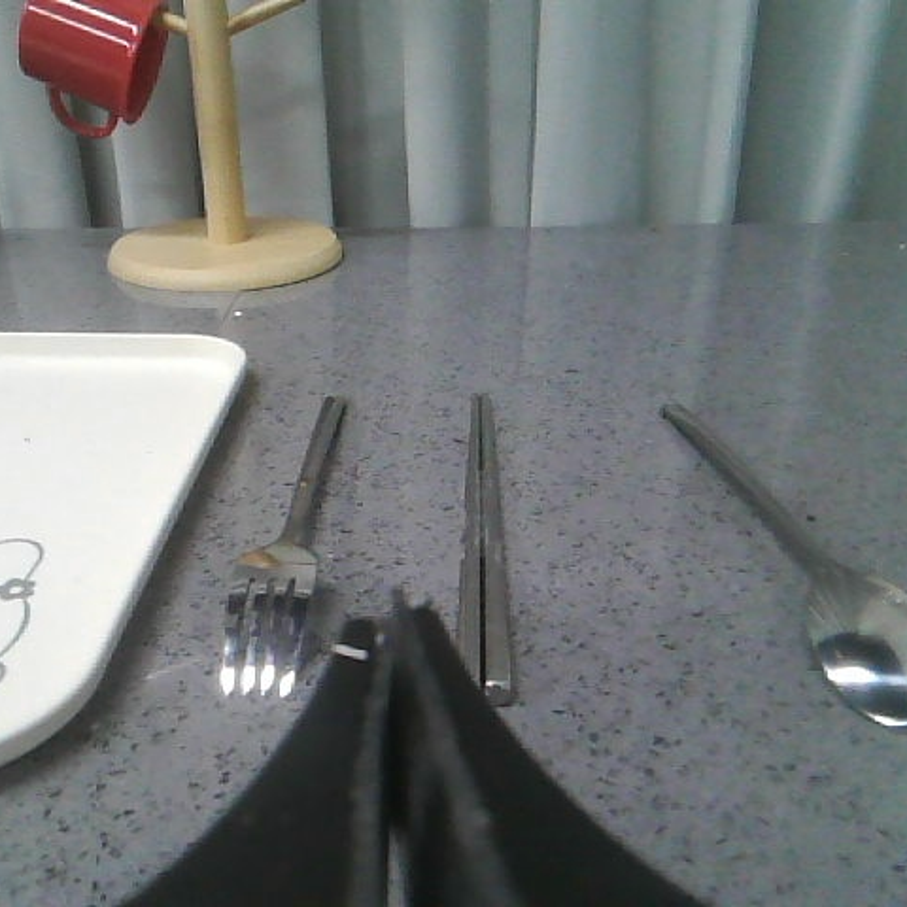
Of the gripper's left or right sides in the wrist camera view, which one lacks the spoon at (889, 656)?
Left
In the camera image, which one lacks the other on its left side: the spoon at (889, 656) or the fork at (273, 586)?
The fork
